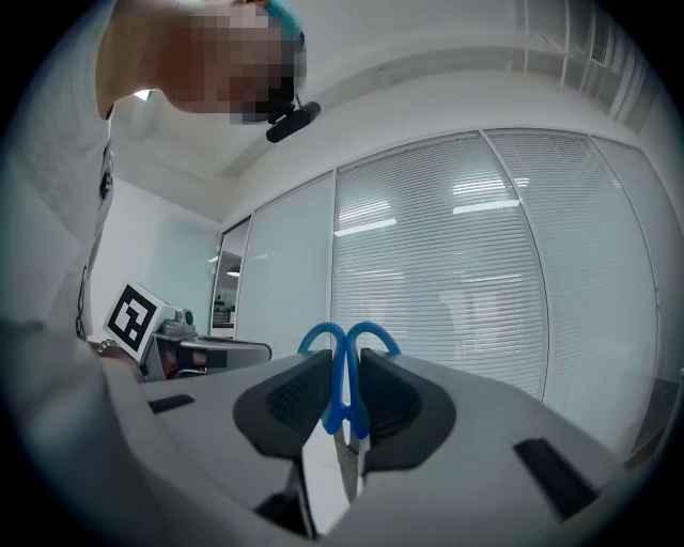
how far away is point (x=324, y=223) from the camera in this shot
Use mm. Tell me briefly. Relative to the camera, point (x=324, y=223) sits at a depth of 1020 mm.
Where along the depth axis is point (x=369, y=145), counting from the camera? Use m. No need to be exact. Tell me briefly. The distance between the lens and point (x=369, y=145) is 0.97 m.
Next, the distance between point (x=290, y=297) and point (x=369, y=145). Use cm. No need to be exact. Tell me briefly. The distance from point (x=290, y=297) to point (x=369, y=145) is 120 cm.
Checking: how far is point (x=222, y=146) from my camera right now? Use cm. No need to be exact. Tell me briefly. The z-distance from the camera to point (x=222, y=146) is 149 cm.
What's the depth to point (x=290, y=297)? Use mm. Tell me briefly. Point (x=290, y=297) appears at a camera distance of 1031 mm.
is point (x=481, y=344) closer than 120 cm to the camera yes
